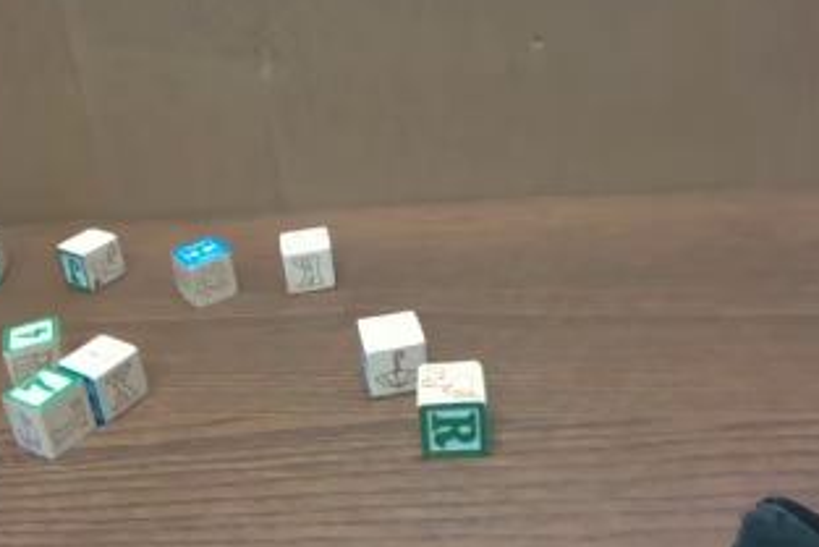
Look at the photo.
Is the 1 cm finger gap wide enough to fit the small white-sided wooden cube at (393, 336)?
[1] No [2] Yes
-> 1
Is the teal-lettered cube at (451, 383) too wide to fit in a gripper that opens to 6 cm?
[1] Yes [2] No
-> 2
